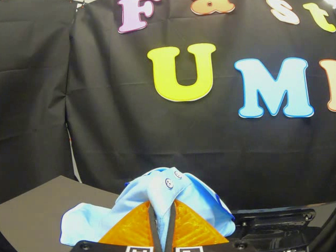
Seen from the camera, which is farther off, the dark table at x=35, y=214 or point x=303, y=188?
It would be point x=303, y=188.
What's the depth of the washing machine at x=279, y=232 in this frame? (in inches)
That's 8.8 inches.
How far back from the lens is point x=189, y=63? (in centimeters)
I'd estimate 76.1 centimeters.
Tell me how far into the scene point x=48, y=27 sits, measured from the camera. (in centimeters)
Approximately 63.7 centimeters.
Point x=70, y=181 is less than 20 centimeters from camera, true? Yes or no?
no
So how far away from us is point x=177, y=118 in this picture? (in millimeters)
About 811 millimeters from the camera.
